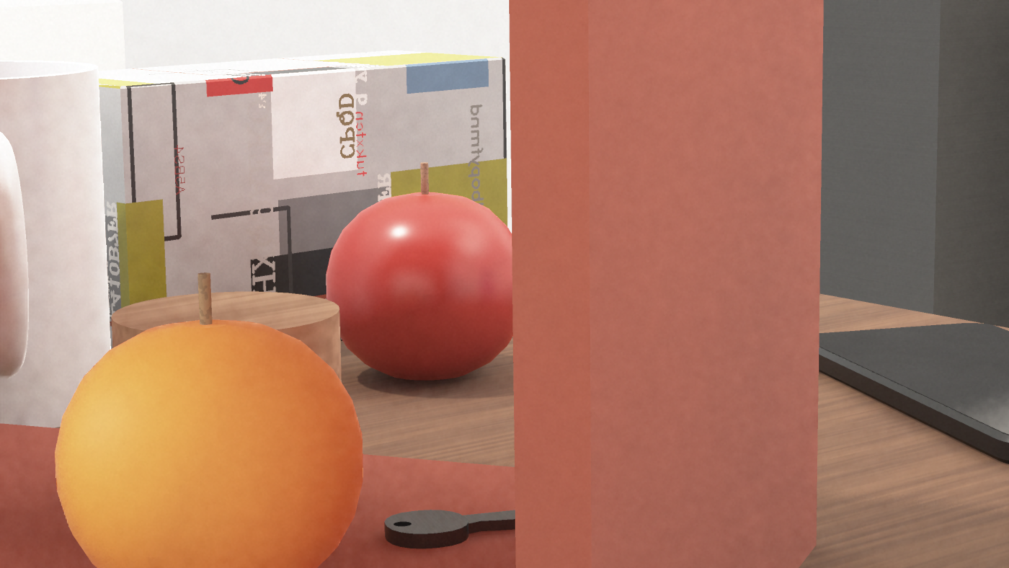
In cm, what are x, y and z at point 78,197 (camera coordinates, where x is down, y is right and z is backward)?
(-2.6, -12.7, -62.9)

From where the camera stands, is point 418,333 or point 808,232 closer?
point 808,232

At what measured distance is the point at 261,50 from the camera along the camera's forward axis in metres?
3.695

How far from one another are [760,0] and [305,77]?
1.058ft

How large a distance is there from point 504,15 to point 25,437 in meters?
3.669

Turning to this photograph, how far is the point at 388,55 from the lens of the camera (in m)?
0.806

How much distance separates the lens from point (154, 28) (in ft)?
11.502

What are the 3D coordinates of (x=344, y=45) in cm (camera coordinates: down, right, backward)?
(-43.5, -29.3, -385.0)

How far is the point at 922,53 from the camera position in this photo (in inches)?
90.11

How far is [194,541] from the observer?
39.8 centimetres

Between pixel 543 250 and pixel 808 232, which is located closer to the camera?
pixel 543 250

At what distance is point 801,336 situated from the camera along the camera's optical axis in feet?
1.566

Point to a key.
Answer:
(442,527)

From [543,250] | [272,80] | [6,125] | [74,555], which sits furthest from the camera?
[272,80]

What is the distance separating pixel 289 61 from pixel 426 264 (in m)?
0.155

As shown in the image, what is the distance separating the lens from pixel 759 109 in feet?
1.408

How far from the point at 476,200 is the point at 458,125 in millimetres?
30

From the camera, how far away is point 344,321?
2.196 ft
